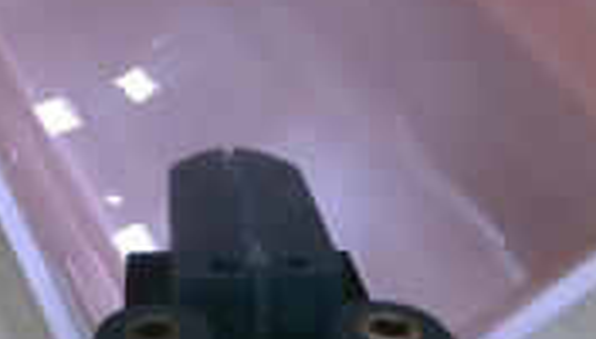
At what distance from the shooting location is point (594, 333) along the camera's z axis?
215mm

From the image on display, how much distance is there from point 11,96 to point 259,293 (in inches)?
7.16

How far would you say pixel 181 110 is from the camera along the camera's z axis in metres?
0.23

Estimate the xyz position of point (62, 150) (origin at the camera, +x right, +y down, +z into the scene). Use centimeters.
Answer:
(-7.5, -0.6, 22.7)

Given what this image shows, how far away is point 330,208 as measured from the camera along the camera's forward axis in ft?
0.73

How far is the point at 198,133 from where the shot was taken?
23.1 cm

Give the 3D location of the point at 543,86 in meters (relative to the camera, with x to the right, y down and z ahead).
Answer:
(0.072, -0.025, 0.238)

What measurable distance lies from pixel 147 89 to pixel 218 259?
0.533 feet

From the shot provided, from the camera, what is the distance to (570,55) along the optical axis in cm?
24.0

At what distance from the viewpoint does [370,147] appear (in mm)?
230

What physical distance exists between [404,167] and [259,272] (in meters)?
0.15

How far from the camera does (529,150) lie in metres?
0.23

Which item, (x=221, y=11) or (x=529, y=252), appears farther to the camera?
(x=221, y=11)

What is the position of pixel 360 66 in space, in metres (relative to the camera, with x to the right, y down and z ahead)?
(0.019, -0.033, 0.241)

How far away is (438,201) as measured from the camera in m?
0.22

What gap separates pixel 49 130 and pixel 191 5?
6.5 cm

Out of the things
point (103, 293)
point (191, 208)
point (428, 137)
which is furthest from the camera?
point (428, 137)

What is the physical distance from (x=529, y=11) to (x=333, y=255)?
0.18 metres

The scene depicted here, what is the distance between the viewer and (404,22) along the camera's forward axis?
9.73 inches

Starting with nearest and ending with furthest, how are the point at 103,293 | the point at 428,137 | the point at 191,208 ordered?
the point at 191,208
the point at 103,293
the point at 428,137

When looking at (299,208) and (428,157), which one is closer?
(299,208)

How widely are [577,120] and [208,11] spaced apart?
0.12m

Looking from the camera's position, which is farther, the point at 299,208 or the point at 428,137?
the point at 428,137
